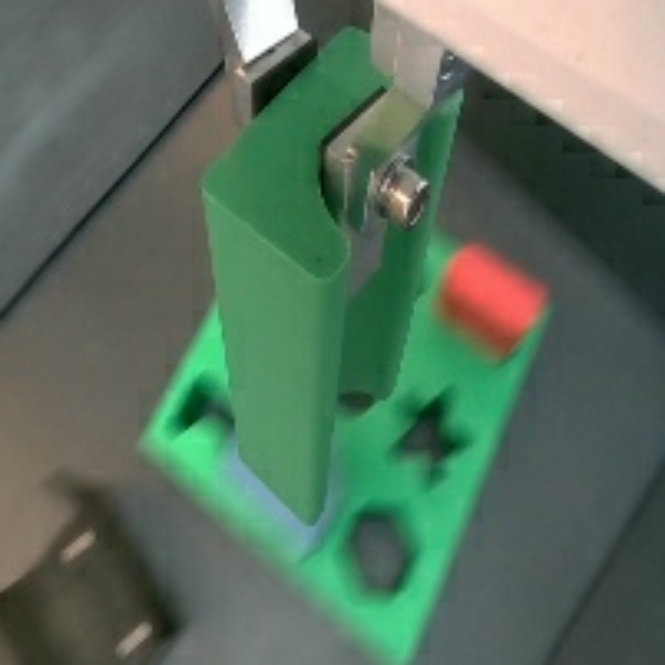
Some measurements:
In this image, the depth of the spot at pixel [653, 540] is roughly 40.1cm.
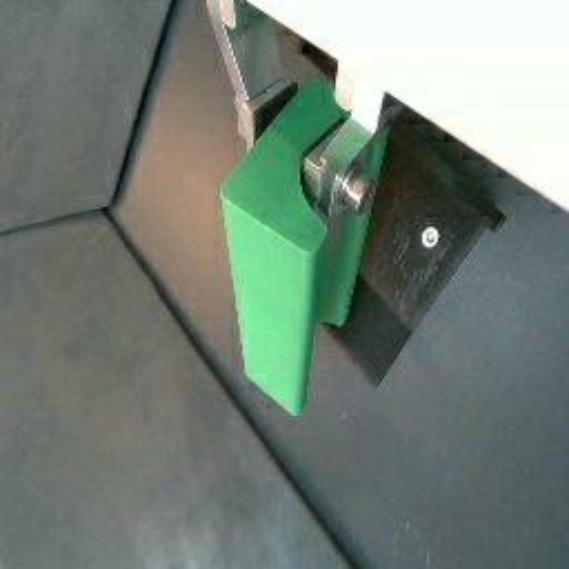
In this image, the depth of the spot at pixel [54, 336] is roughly 34.1cm.
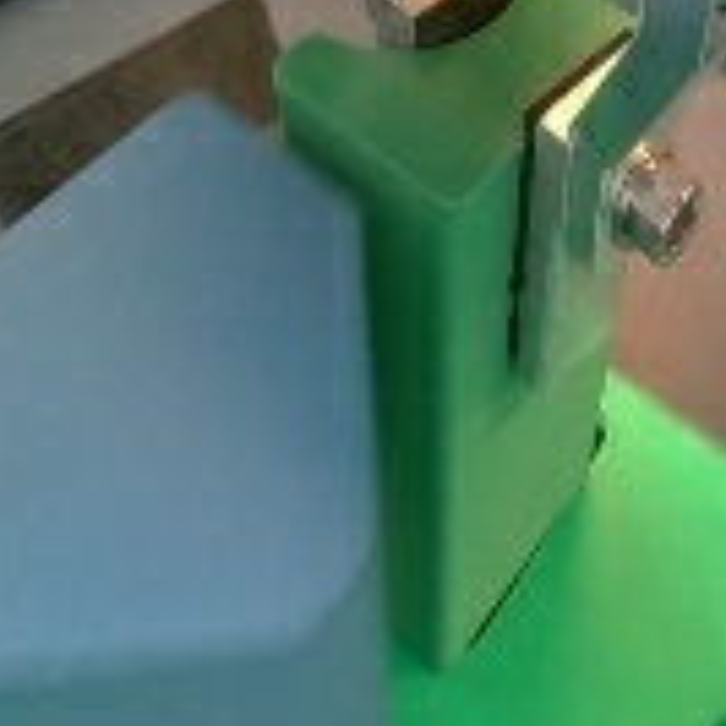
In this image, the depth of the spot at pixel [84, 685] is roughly 8.2cm.
